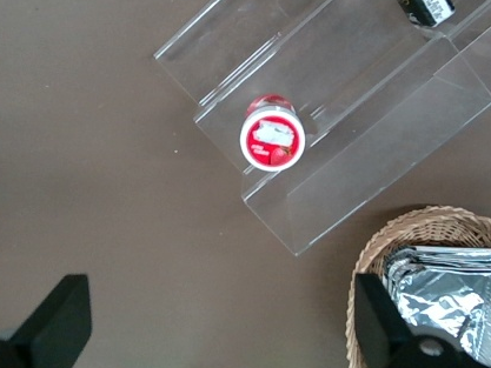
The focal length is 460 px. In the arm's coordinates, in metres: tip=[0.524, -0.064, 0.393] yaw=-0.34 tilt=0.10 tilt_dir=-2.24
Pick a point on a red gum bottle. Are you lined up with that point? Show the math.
Red gum bottle: at (273, 134)
Where the gripper would land: (250, 125)
Gap right in the image ~ 0.019 m
Gap up in the image ~ -0.008 m
Image right, in the arm's axes = (cos(yaw), sin(yaw)) = (cos(-0.34), sin(-0.34)) = (0.943, -0.333)
Image up, in the arm's axes = (-sin(yaw), cos(yaw)) = (0.333, 0.943)
Move = gap right * image right + gap up * image up = 0.019 * (0.943, -0.333) + (-0.008) * (0.333, 0.943) = (0.015, -0.014) m
Target = tip + move = (0.524, -0.064) + (0.015, -0.014) = (0.539, -0.078) m
Length of the move = sqrt(0.015**2 + (-0.014)**2) = 0.021 m
Lined up (within 0.02 m)? 0.021 >= 0.02, so no
